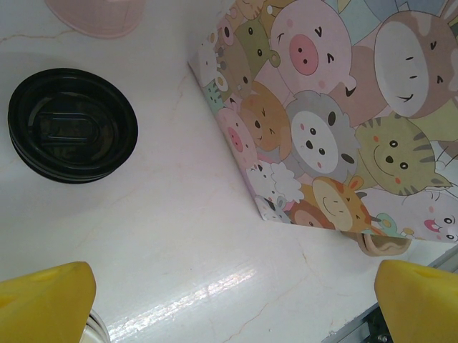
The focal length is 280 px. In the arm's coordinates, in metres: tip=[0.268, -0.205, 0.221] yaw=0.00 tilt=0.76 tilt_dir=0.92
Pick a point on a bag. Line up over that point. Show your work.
Bag: at (329, 121)
Where the gripper would land: (127, 232)
Gap right in the picture ≈ 0.103 m
Gap up in the picture ≈ 0.081 m
Picture right, in the arm's axes = (cos(yaw), sin(yaw)) = (cos(0.00), sin(0.00)) = (1.000, 0.000)
Picture up, in the arm's axes = (-sin(yaw), cos(yaw)) = (0.000, 1.000)
Move = gap right * picture right + gap up * picture up = 0.103 * (1.000, 0.000) + 0.081 * (0.000, 1.000) = (0.103, 0.081) m
Target = tip + move = (0.268, -0.205) + (0.103, 0.081) = (0.371, -0.124) m
Distance to move = sqrt(0.103^2 + 0.081^2) = 0.131 m
Lined up before moving (within 0.02 m)? 0.131 >= 0.02, so no
